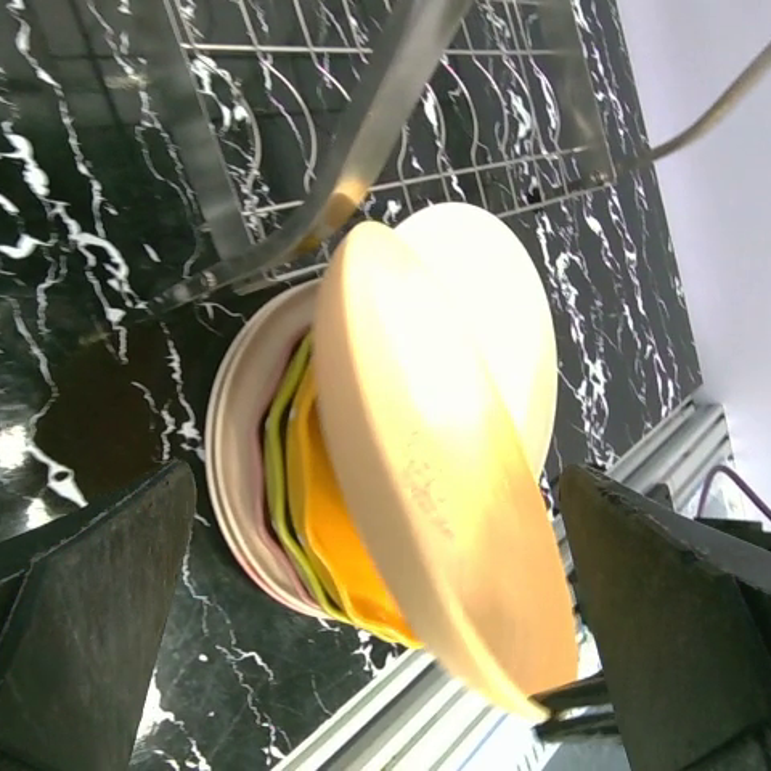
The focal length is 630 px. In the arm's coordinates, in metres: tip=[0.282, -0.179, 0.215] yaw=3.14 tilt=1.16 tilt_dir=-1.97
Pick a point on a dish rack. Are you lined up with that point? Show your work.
Dish rack: pixel (315, 116)
Spot straight below the gripper: (95, 473)
Gap right in the picture: about 0.117 m
Gap up in the picture: about 0.234 m
Picture right, in the arm's axes = (cos(yaw), sin(yaw)) = (cos(3.14), sin(3.14)) = (-1.000, 0.002)
Picture up, in the arm's axes = (-sin(yaw), cos(yaw)) = (-0.002, -1.000)
Move = gap right * picture right + gap up * picture up = 0.117 * (-1.000, 0.002) + 0.234 * (-0.002, -1.000) = (-0.117, -0.234) m
Target = tip + move = (0.282, -0.179) + (-0.117, -0.234) = (0.165, -0.413) m
Distance to move = sqrt((-0.117)^2 + (-0.234)^2) = 0.262 m
Lined up (within 0.02 m)? 0.262 >= 0.02, so no
